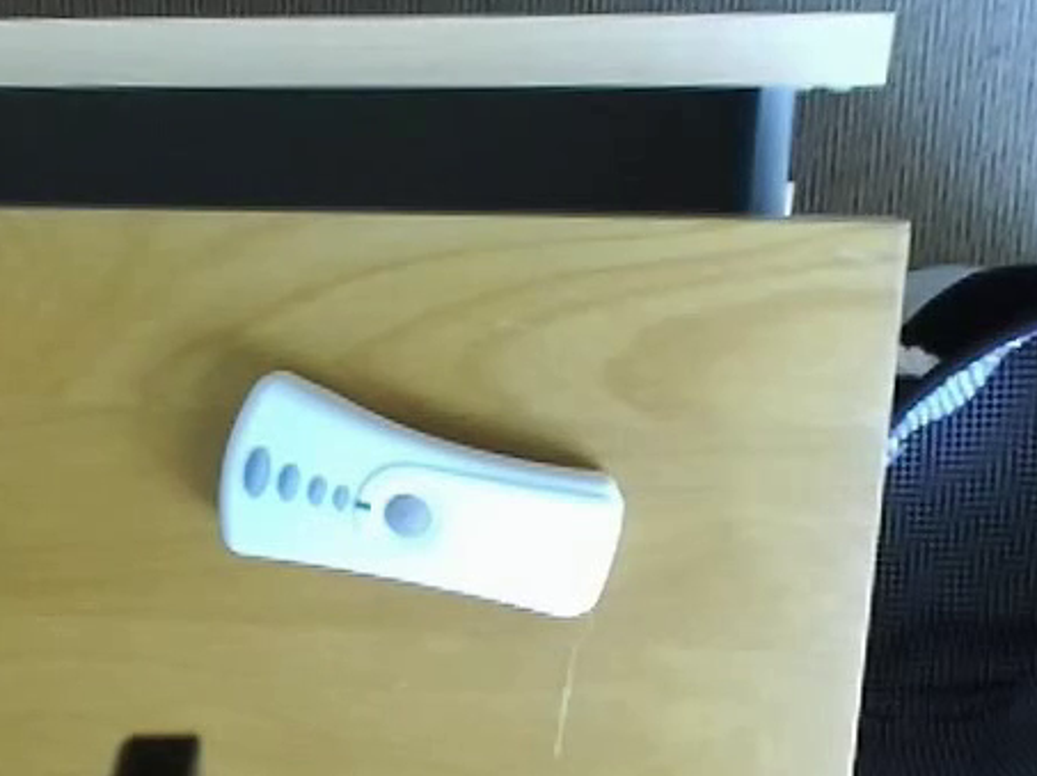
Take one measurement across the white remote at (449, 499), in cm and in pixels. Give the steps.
Real span ≈ 13.2 cm
Edge pixels: (222, 456), (620, 533)
Span in pixels = √((620 − 222)² + (533 − 456)²) = 405 px
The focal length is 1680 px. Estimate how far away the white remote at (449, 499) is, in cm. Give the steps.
Distance = focal length × real span ÷ span in pixels = 1680 × 13.2 ÷ 405 = 54.8 cm
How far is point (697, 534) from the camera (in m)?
0.57
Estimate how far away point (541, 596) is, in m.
0.55
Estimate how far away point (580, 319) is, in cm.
55.3
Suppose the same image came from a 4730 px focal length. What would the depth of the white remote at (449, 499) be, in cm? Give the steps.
Distance = focal length × real span ÷ span in pixels = 4730 × 13.2 ÷ 405 = 154.2 cm
